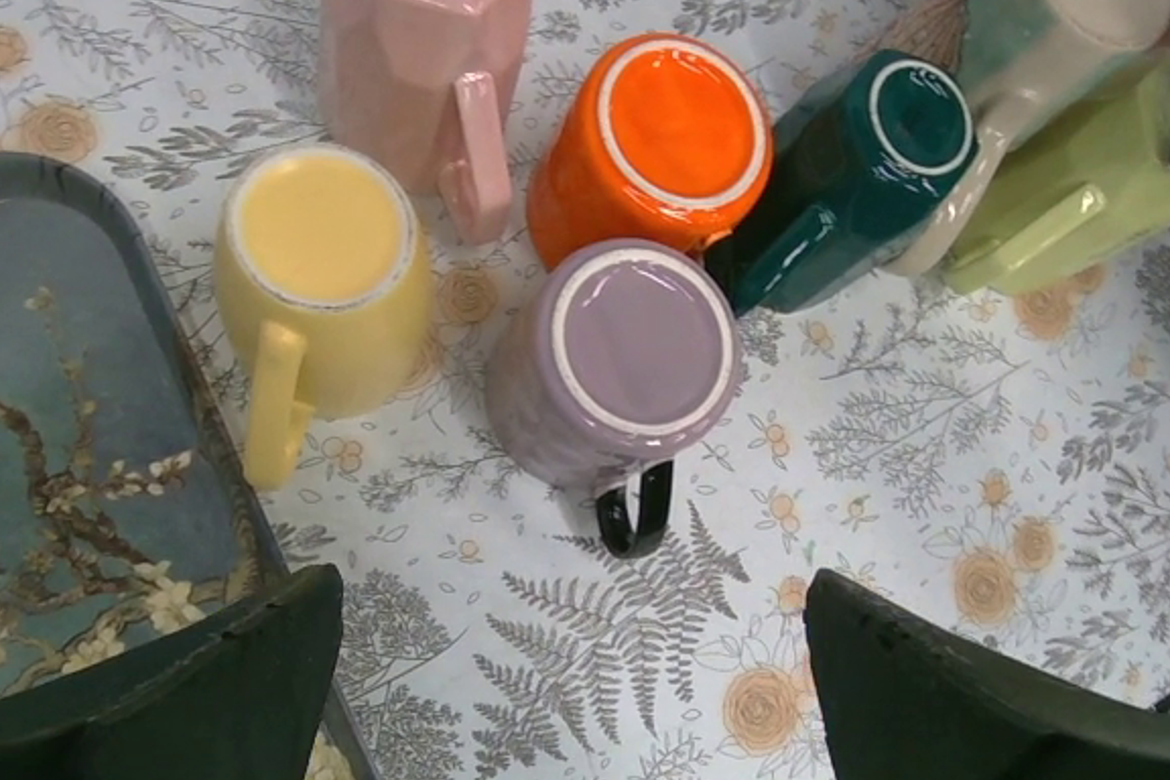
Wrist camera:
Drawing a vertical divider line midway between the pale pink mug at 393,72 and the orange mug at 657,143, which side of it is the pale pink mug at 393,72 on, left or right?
Left
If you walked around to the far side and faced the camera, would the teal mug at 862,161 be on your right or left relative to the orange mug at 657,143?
Left
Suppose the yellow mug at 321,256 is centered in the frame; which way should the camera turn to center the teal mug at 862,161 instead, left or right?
Right
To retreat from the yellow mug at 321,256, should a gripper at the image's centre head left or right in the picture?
Right
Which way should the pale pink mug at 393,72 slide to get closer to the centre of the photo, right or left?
Right
